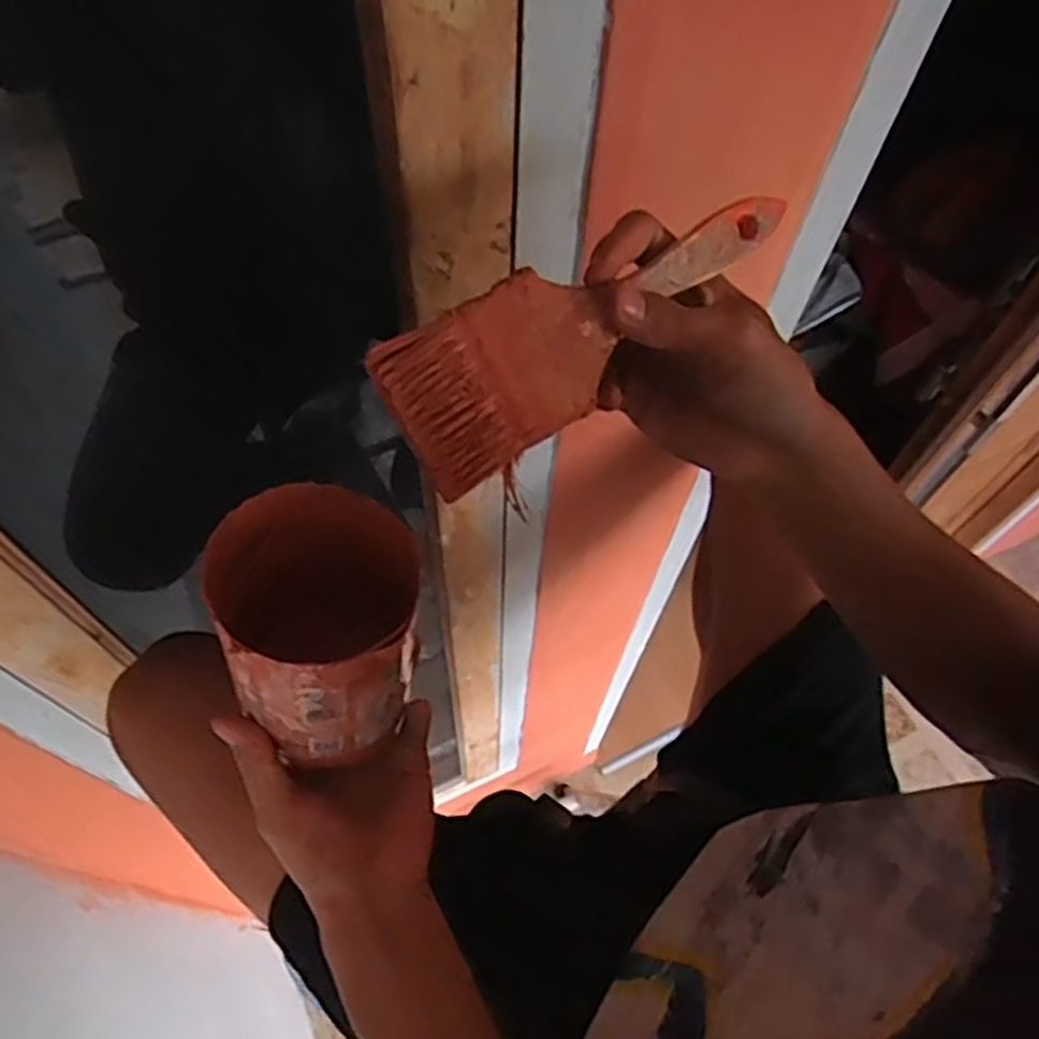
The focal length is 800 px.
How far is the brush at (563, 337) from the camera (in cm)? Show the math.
Edges: (400, 430), (786, 207)
Actual size across the view ≈ 18.4 cm
Size in pixels = √((786 - 400)² + (430 - 207)²) = 446 px
Depth = focal length · actual size / size in pixels = 800 · 18.4 / 446 = 33.0 cm
